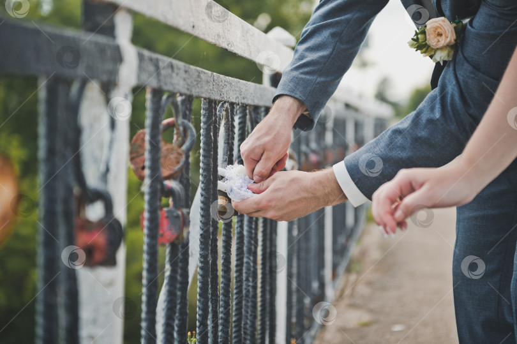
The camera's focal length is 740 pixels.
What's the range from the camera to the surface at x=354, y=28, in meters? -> 1.349 m
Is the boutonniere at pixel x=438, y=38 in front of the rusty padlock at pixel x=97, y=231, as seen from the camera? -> no
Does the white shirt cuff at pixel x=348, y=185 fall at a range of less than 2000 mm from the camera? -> yes
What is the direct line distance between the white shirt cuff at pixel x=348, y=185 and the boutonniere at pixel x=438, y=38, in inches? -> 11.1 in
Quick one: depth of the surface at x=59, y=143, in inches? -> 32.1 in
